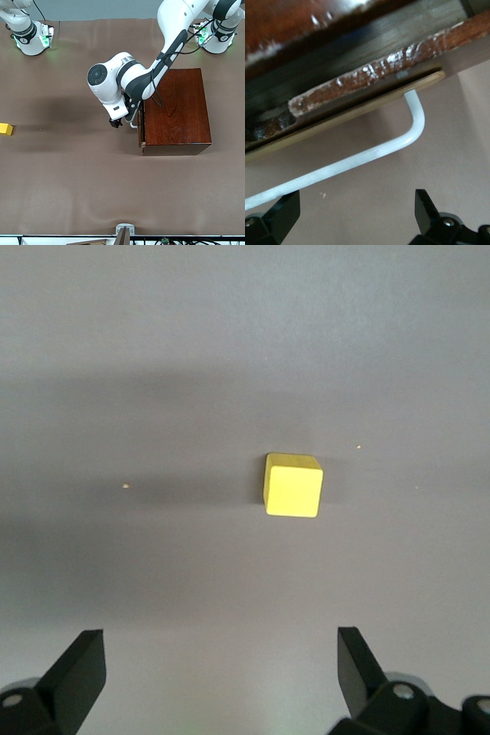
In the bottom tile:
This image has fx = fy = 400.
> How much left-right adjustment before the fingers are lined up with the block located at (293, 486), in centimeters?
It's 5.7 centimeters right.
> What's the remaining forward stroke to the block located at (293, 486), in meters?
That'd be 0.221 meters.
